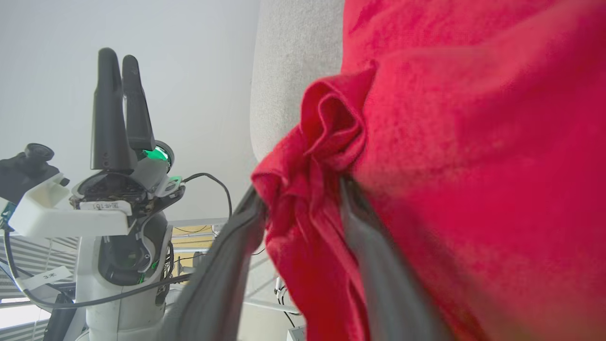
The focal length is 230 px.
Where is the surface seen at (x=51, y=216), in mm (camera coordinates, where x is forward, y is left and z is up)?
(142, 162, -32)

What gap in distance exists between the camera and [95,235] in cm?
15.4

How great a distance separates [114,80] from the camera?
157 millimetres

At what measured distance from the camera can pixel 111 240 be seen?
0.607 feet

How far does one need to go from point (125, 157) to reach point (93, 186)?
1.12 inches

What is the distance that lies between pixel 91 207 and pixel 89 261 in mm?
77

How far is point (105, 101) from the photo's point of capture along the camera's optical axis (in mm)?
157

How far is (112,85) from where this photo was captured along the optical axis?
157mm

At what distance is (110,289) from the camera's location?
0.650ft

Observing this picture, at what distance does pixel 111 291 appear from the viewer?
199 millimetres

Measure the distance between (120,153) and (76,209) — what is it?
0.151ft

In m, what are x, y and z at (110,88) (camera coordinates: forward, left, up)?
(0.156, 0.134, 0.055)

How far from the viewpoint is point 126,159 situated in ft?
0.547

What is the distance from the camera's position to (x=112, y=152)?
0.159 m

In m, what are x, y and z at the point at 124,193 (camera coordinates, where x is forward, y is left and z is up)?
(0.165, 0.129, -0.019)

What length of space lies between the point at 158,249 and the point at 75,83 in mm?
611
